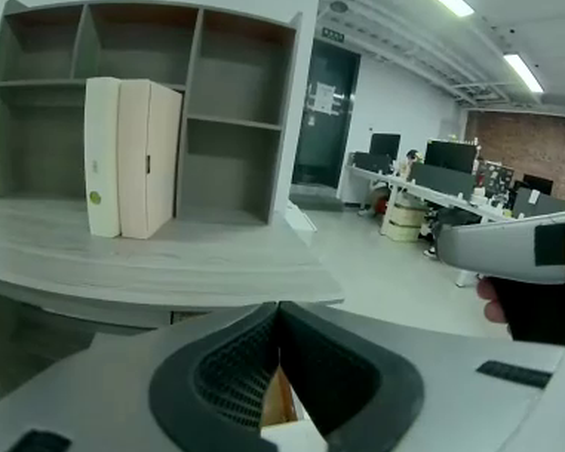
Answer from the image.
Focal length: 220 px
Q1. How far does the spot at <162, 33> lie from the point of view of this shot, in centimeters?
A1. 44.0 centimeters

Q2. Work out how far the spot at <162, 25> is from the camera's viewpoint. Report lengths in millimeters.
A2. 427 millimeters

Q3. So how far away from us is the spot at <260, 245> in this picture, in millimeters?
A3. 516 millimeters

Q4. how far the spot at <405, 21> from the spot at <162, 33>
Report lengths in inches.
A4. 119.9 inches

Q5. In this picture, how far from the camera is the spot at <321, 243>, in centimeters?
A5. 236.0 centimeters

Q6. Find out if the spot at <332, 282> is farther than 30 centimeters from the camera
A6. Yes

